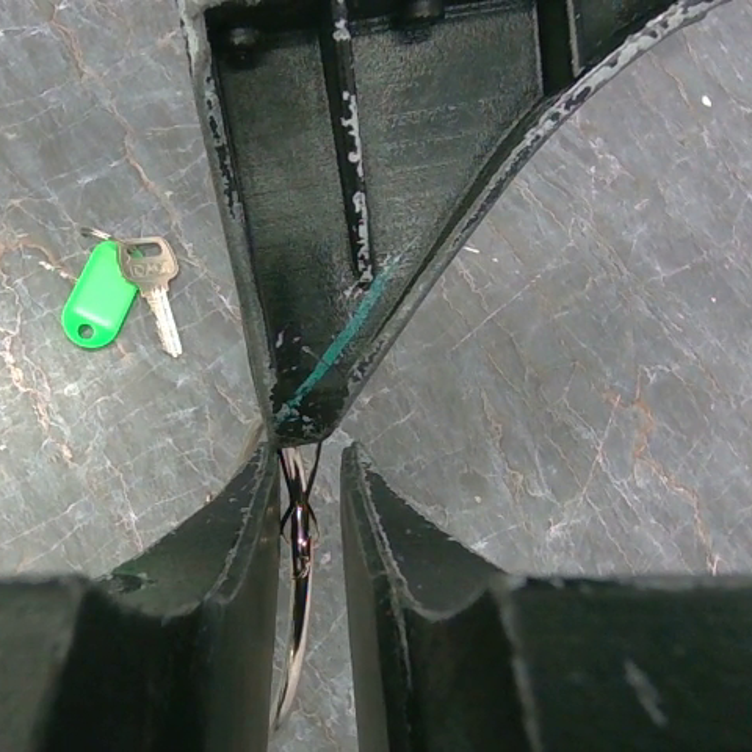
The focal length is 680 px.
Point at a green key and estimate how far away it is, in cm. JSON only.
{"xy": [102, 296], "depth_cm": 27.0}
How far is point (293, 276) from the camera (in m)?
0.124
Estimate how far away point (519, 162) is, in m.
0.118
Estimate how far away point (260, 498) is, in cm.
10.8
